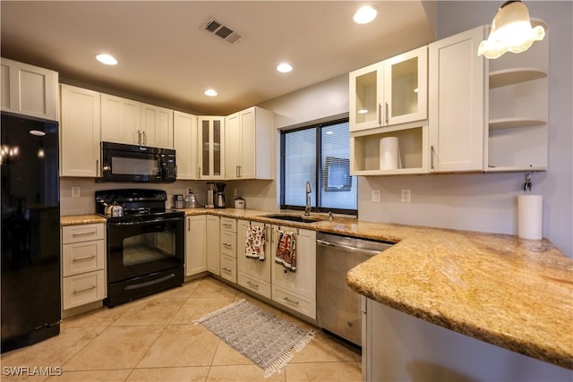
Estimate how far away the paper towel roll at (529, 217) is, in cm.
148.7
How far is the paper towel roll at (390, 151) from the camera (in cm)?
204.5
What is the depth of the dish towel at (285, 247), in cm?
218.4
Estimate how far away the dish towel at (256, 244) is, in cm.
246.9
